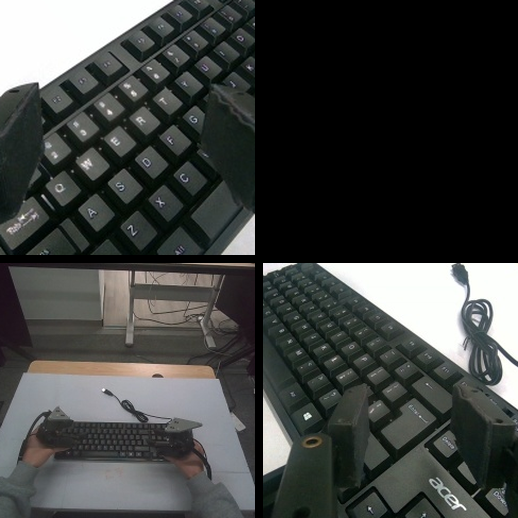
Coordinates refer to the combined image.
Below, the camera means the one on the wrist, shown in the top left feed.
In camera coordinates, the letter keys at (121, 143) has a depth of 147 millimetres.
The point at (22, 88) and the letter keys at (121, 143) are 63 millimetres apart.
The point at (215, 229) lies at roughly 138 millimetres from the camera.
